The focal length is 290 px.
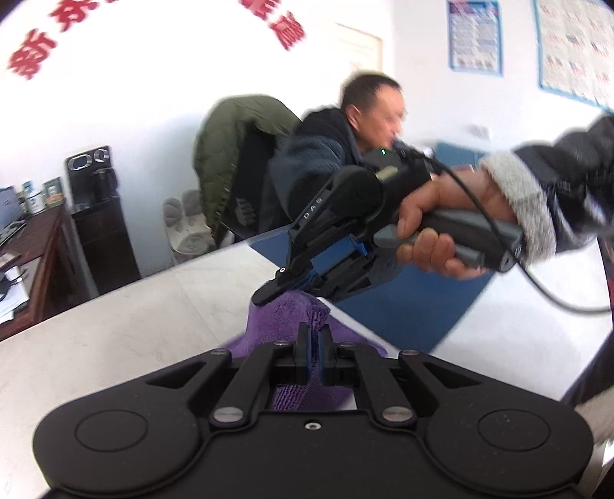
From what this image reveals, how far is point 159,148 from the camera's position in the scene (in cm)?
152.5

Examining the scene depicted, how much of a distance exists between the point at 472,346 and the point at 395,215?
196 millimetres

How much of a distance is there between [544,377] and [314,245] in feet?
1.033

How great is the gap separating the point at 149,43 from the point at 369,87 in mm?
1541

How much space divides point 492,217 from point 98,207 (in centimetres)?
163.3

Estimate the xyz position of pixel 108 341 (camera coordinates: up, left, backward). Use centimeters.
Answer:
(-10.5, 26.9, -29.6)

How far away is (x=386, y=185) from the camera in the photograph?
0.230 m

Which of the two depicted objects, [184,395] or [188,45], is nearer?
[184,395]

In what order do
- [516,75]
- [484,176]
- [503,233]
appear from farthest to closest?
[516,75] > [484,176] > [503,233]

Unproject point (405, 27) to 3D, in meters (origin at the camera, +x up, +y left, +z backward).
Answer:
(2.659, -1.055, -2.314)

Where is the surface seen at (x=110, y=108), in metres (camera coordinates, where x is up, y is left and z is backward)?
(0.912, 1.204, -1.208)

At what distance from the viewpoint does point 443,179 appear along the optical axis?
213 millimetres

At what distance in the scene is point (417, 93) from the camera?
8.603ft

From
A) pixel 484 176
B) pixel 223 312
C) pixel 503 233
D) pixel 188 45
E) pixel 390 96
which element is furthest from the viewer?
pixel 188 45

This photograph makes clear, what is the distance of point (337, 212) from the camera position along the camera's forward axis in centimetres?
23.2

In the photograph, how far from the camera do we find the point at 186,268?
0.456 metres

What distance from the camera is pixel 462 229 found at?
0.192 metres

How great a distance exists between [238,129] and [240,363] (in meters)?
1.256

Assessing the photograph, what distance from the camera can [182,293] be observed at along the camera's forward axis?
395 mm

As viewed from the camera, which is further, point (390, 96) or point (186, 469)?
point (390, 96)

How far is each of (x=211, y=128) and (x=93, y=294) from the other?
125.5 cm

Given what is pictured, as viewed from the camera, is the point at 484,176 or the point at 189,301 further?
the point at 189,301

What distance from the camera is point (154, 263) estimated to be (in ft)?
5.786
